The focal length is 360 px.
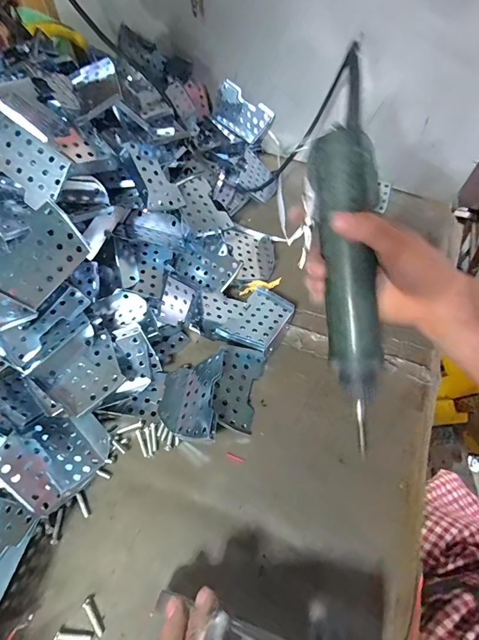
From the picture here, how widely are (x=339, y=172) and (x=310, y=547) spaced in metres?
0.27

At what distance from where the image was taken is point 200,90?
1.561 feet

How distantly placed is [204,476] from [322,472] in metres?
0.09

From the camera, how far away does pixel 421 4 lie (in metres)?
0.32

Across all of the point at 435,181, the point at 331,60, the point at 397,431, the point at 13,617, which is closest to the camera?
the point at 13,617

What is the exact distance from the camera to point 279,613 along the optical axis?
244mm

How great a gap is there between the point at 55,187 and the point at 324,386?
27.0 centimetres

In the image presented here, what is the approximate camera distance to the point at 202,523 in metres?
0.27

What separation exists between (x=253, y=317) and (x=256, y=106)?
0.30 meters

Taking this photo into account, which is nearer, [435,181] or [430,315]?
[430,315]

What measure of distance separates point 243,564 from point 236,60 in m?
0.52

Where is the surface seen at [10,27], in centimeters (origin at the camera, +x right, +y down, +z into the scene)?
(-28.3, -36.0, 45.0)

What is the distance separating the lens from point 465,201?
1001 millimetres

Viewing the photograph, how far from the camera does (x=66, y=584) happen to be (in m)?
0.25

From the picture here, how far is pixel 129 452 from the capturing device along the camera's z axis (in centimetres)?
29.2

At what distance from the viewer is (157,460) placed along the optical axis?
0.950 feet

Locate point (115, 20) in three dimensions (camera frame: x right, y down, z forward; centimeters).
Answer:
(-16.0, -38.4, 46.9)

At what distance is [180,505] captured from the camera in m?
0.27

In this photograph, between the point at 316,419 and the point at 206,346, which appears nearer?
the point at 316,419

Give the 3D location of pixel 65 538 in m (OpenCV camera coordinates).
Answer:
(-0.126, 0.158, 0.263)

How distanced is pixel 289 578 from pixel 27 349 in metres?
0.26

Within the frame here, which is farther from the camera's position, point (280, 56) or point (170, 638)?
point (280, 56)

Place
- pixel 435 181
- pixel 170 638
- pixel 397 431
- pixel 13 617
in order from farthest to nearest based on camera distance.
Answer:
pixel 435 181 → pixel 397 431 → pixel 13 617 → pixel 170 638
